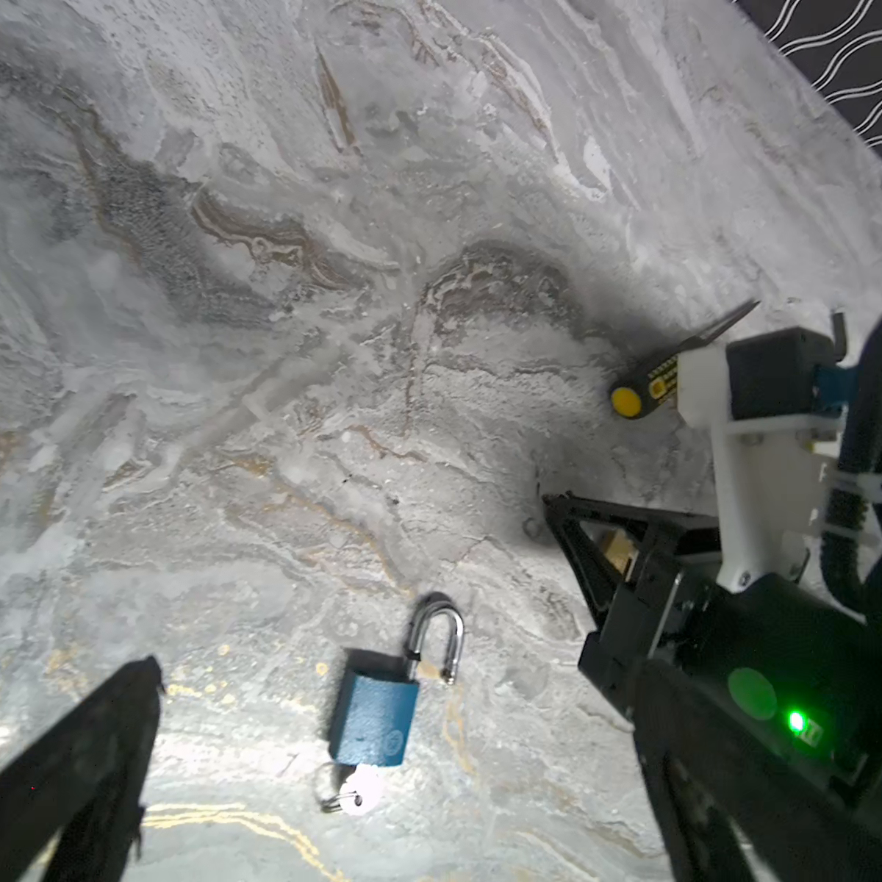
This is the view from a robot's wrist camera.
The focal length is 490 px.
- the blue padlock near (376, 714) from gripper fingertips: 15.2 cm
